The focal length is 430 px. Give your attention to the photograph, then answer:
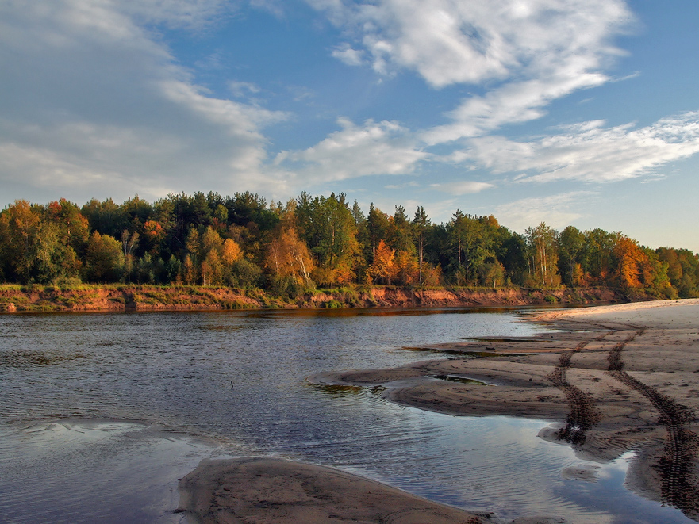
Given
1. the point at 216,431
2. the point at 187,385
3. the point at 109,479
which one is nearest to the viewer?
the point at 109,479

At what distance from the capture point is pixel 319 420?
11044mm

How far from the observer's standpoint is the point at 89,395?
13924mm

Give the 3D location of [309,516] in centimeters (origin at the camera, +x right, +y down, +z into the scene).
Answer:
(-54, 341, 578)

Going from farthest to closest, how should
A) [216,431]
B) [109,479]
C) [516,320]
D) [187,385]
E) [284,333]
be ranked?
[516,320] → [284,333] → [187,385] → [216,431] → [109,479]

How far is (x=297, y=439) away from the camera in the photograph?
9572 mm

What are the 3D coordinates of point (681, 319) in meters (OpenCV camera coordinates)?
(25.95, 4.51, 34.16)

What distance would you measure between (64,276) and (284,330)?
56.6 metres

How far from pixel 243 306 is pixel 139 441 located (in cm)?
6790

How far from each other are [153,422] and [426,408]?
7171mm

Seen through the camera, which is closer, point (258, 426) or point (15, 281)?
point (258, 426)

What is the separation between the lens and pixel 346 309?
78676 millimetres

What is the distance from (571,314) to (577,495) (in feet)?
166

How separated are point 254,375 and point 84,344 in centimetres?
1558

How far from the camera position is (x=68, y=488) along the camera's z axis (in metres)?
6.98

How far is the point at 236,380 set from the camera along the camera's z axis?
641 inches

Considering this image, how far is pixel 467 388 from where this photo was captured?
13.5 m

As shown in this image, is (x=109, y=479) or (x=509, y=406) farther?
(x=509, y=406)

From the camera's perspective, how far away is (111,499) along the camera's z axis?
6.59 m

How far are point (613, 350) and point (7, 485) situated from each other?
21828 mm

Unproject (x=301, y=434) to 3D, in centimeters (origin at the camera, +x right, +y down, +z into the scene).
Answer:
(-110, 398, 998)

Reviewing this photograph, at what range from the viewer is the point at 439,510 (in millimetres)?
5906
